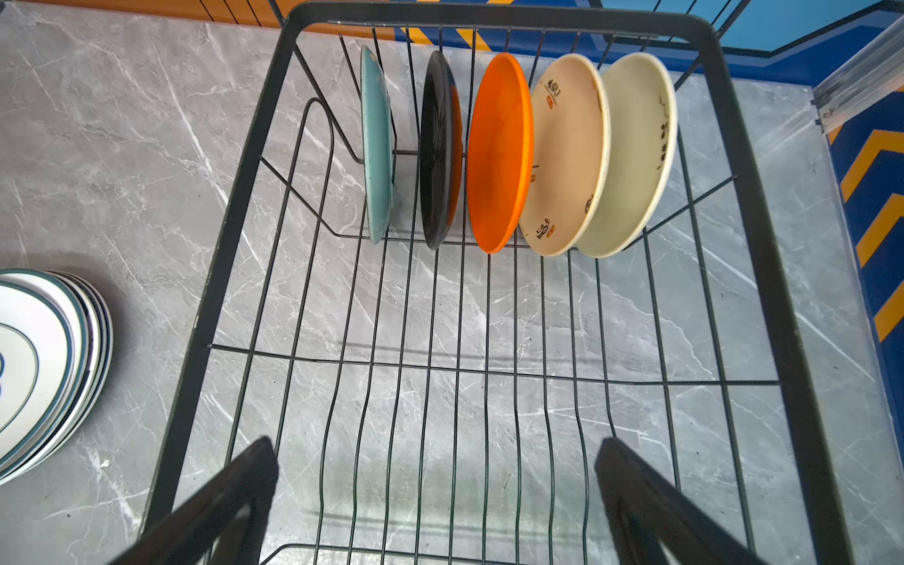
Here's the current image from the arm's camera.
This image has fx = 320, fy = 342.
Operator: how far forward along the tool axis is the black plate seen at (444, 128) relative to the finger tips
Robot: 17.0 centimeters
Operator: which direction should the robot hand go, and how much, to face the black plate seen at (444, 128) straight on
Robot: 0.5 centimeters right, 7.3 centimeters up
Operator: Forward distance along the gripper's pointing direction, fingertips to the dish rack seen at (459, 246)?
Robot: 25.7 centimeters
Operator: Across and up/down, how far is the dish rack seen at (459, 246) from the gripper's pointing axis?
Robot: 2.4 centimeters right, 4.2 centimeters down
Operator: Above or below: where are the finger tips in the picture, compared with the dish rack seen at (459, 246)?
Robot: below
